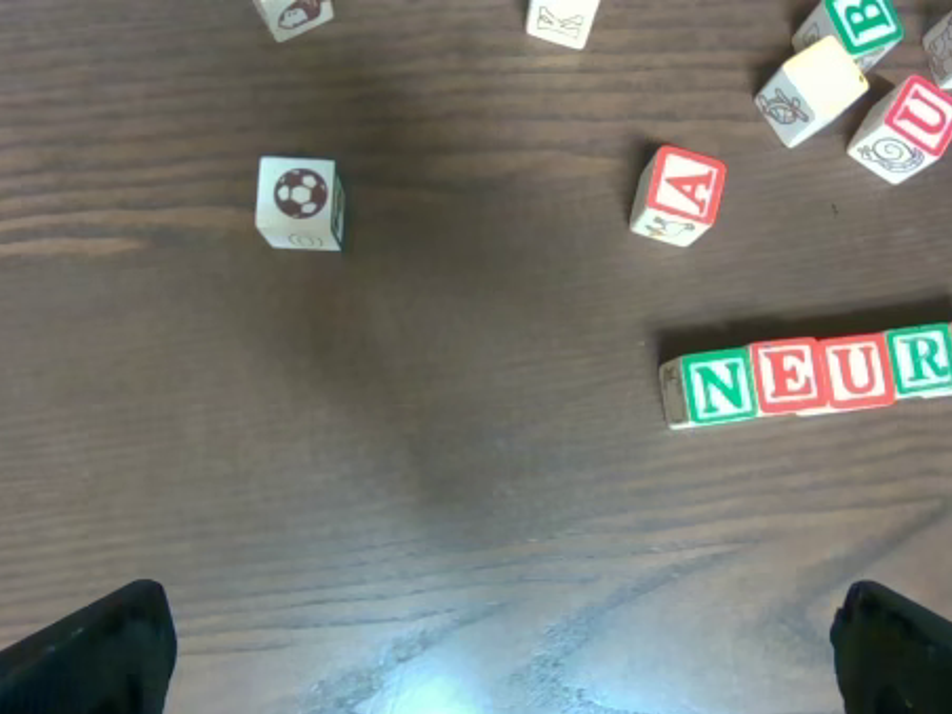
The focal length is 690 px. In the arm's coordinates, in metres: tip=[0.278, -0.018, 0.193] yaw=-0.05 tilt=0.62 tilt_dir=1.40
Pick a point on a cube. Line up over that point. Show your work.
Cube: pixel (818, 83)
Spot straight below the gripper: (458, 529)
Offset right in the image ≈ 0.152 m
Offset up in the image ≈ 0.192 m
Image right, in the arm's axes = (cos(yaw), sin(yaw)) = (cos(-0.05), sin(-0.05)) = (0.999, -0.050)
Image up, in the arm's axes = (-sin(yaw), cos(yaw)) = (0.050, 0.999)
Move = offset right × image right + offset up × image up = 0.152 × (0.999, -0.050) + 0.192 × (0.050, 0.999) = (0.161, 0.184) m
Target = tip + move = (0.278, -0.018) + (0.161, 0.184) = (0.439, 0.166) m
Distance to move = √(0.161² + 0.184²) = 0.244 m
Already lined up (within 0.02 m)? 0.244 ≥ 0.02, so no
